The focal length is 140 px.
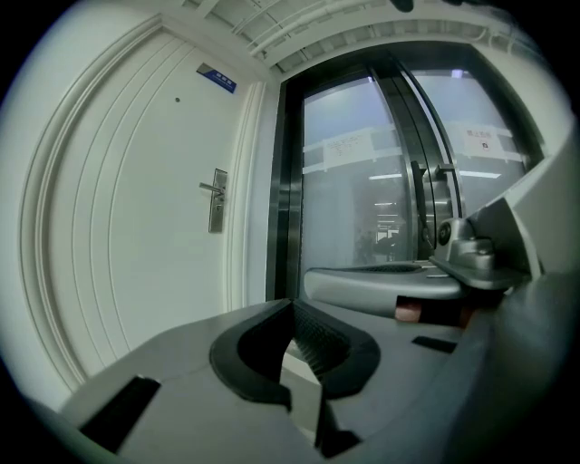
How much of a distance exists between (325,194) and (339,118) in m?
0.612

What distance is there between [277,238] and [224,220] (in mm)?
357

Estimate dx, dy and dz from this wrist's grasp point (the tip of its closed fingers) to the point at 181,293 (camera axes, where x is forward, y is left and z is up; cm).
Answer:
(37.4, 48.8, -21.7)

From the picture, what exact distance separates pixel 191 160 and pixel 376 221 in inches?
38.37

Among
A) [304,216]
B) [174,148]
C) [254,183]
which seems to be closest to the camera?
[174,148]

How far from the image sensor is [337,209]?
0.784 m

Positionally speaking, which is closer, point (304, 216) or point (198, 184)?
point (198, 184)

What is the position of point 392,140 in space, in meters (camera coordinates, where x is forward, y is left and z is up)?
(0.599, -0.608, 0.546)

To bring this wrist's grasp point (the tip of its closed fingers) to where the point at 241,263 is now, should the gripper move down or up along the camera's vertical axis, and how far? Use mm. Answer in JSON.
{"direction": "down", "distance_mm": 117}

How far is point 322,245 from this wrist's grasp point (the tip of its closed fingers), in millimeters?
740

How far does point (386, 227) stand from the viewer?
62.5 cm

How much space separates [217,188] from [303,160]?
0.655 metres

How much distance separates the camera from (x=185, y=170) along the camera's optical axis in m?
0.499

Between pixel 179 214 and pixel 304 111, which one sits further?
pixel 304 111

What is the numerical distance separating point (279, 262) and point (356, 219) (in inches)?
21.56

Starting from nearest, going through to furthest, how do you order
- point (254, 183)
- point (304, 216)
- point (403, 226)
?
point (403, 226) < point (254, 183) < point (304, 216)

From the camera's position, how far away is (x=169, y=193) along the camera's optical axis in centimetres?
45.1

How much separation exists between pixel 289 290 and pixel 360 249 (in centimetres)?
55.0

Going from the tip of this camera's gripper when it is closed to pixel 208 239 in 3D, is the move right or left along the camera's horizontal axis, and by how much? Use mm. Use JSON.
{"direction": "left", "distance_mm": 403}

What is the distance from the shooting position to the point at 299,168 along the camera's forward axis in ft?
3.130

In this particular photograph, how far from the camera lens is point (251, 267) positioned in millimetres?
789

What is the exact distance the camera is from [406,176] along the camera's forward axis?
567 millimetres

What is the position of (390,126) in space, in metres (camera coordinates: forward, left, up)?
(0.601, -0.620, 0.657)

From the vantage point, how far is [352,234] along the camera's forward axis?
72.6 cm

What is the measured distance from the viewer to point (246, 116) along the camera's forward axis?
71.6 cm

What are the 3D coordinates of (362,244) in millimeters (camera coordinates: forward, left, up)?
(691, -399, -65)

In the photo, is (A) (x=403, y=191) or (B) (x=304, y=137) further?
(B) (x=304, y=137)
